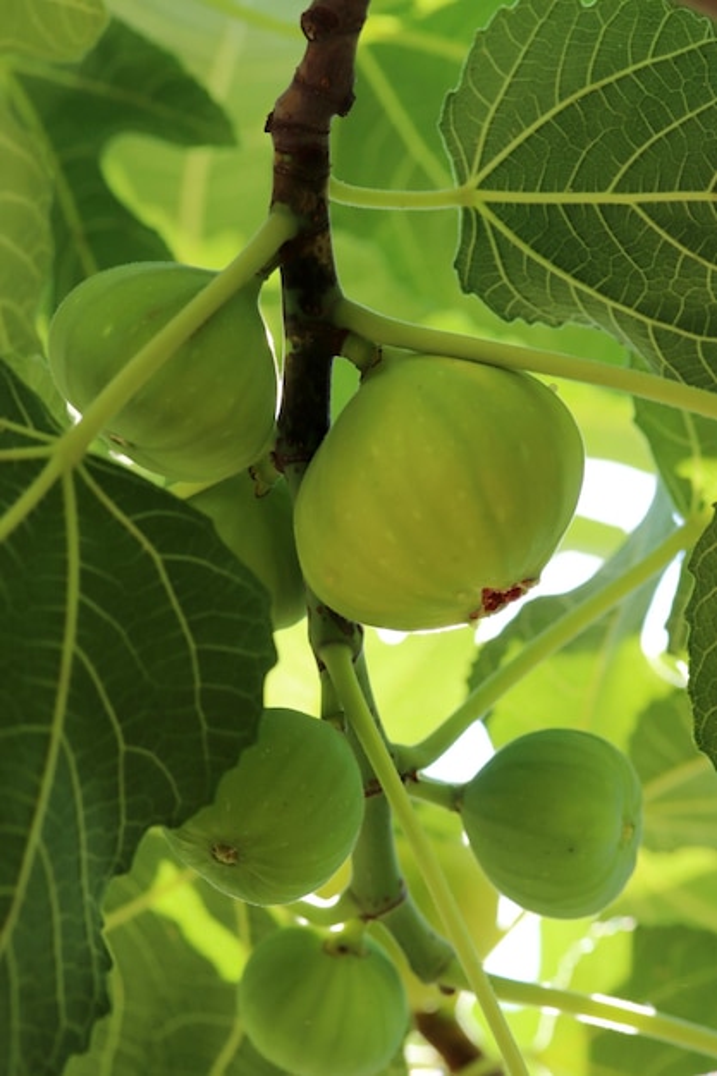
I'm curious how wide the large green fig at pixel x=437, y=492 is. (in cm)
5 centimeters
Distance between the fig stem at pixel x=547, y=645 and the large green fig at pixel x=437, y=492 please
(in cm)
10 centimeters
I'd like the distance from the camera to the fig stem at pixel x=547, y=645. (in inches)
16 inches
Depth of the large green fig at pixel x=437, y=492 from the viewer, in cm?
32 centimeters
